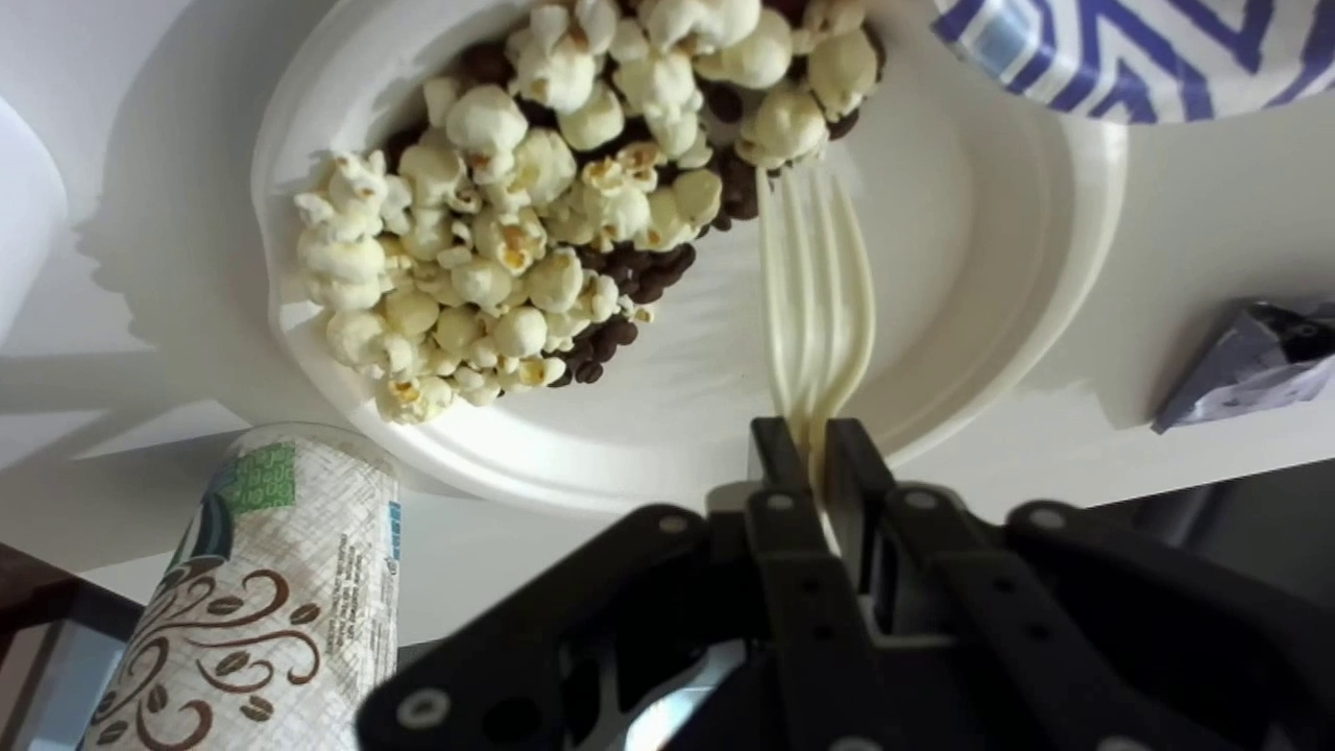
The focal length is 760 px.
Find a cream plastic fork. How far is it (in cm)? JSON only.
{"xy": [818, 303], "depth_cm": 17.0}
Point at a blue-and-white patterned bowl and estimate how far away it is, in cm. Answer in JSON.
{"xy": [1146, 64], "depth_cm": 14.8}
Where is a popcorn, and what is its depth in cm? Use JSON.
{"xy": [491, 272], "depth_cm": 18.1}
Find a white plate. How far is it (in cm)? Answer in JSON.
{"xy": [626, 442], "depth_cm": 28.3}
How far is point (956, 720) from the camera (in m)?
0.084
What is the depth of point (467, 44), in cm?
14.8
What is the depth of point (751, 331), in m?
0.245
